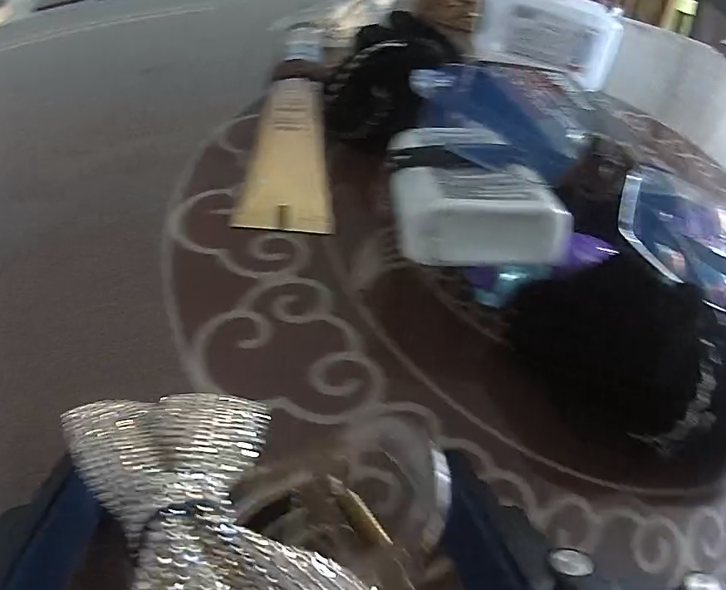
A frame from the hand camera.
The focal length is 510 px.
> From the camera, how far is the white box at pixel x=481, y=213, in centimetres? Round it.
13 centimetres.
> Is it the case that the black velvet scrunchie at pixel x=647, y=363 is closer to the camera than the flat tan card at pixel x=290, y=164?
Yes.
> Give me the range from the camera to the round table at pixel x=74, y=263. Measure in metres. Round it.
Close to 0.15 metres.
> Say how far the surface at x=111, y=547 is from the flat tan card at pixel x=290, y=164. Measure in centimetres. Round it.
Roughly 14 centimetres in a straight line.
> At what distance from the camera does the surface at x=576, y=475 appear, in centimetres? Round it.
The camera is 13 centimetres from the surface at x=576, y=475.
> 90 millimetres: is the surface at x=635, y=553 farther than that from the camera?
Yes.
